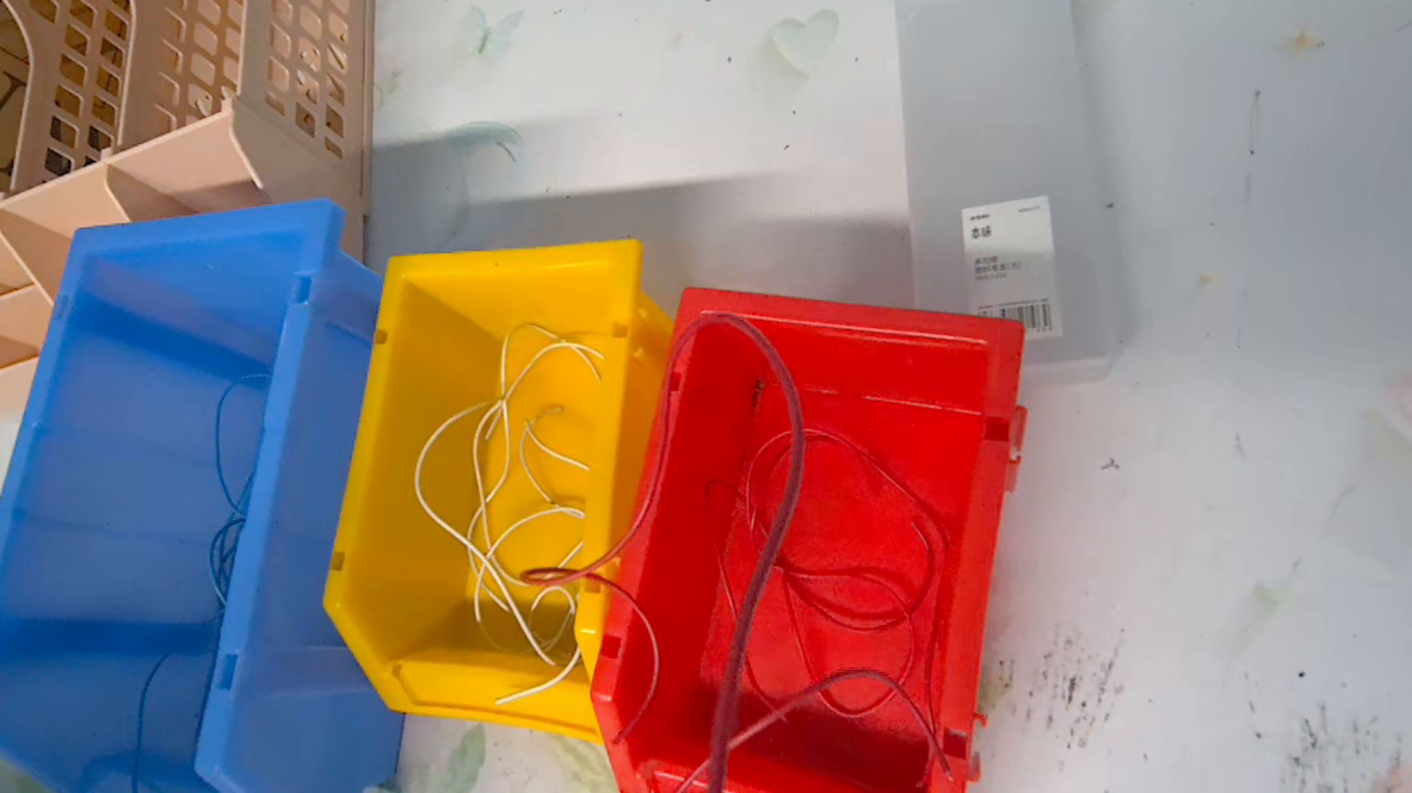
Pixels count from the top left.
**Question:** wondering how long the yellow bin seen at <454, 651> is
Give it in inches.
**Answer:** 7.3 inches

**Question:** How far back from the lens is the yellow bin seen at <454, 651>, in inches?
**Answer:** 13.9 inches

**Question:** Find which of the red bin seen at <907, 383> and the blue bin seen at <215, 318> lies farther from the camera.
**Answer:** the blue bin

